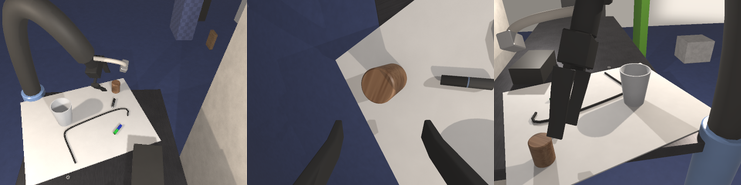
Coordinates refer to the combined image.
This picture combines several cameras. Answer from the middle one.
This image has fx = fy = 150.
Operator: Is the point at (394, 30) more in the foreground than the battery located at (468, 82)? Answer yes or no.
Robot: No
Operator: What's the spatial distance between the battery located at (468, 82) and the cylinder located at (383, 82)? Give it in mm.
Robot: Approximately 80 millimetres
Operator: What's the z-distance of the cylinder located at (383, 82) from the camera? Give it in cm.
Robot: Approximately 14.0 centimetres
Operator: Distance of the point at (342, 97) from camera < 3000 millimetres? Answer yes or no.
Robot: Yes
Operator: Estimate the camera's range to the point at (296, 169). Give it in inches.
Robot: Approximately 86.5 inches
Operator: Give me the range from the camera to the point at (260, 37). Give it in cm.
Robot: Approximately 177.5 centimetres
